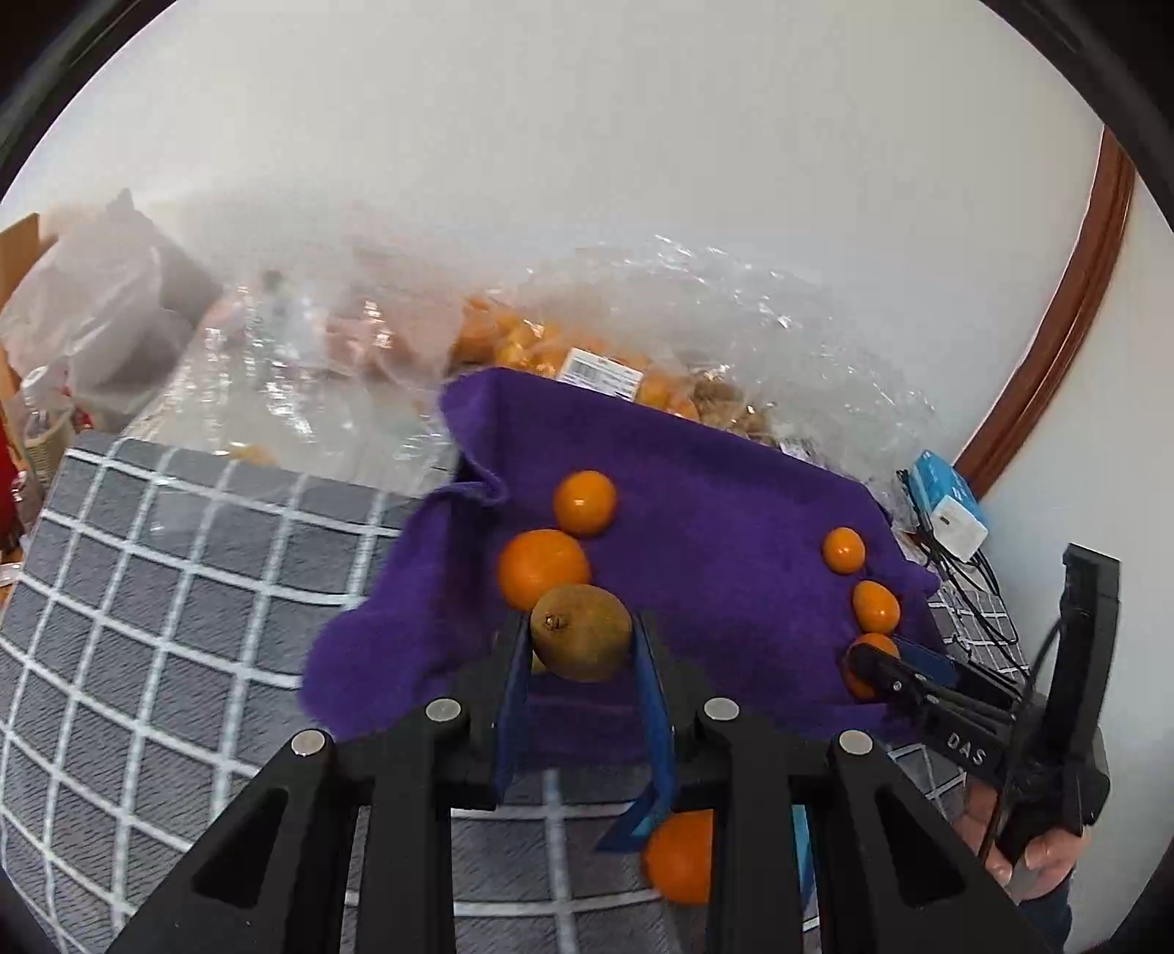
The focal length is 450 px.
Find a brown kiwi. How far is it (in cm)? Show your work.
Pixel: (580, 627)
Opposite edges: (531, 632), (631, 632)
Span in pixels = 631 - 531 = 100 px
Physical span ≈ 2.5 cm
Depth = focal length · physical span / span in pixels = 450 · 2.5 / 100 = 11.2 cm
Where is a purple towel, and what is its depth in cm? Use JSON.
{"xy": [719, 528], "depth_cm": 28.0}
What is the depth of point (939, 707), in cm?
13.3
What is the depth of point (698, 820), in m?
0.127
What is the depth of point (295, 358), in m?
0.208
